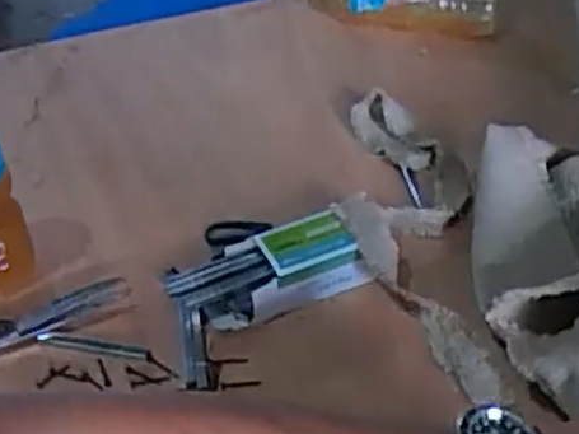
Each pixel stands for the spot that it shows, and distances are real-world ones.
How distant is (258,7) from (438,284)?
1.787ft

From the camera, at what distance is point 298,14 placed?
121.8cm

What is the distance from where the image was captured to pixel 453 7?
1.205m

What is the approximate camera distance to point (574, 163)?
918mm

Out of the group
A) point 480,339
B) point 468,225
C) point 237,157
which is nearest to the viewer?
point 480,339

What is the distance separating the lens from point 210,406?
40.8 cm

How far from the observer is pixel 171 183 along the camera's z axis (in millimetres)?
1036

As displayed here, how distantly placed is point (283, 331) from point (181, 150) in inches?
12.84

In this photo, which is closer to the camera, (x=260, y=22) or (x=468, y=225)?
(x=468, y=225)

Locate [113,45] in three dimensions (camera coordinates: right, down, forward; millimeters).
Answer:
(-249, -244, 1250)

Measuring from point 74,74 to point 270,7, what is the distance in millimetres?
290

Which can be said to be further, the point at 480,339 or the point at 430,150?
the point at 430,150

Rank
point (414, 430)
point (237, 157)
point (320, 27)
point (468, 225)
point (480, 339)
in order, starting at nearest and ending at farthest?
point (414, 430)
point (480, 339)
point (468, 225)
point (237, 157)
point (320, 27)

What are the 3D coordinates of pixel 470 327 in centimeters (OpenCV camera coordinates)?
(16.3, 10.1, 82.2)

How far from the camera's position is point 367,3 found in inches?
47.33

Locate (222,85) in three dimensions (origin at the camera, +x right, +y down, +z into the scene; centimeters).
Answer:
(-9.1, -17.6, 119.3)

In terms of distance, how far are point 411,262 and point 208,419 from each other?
1.796 ft

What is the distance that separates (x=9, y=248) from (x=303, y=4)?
56.4 centimetres

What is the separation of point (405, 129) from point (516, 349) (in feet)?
1.266

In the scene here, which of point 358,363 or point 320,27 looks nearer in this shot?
point 358,363

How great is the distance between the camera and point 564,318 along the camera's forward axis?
2.491 feet

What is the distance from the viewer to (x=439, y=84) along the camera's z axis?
113.1 centimetres

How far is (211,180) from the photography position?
1037mm
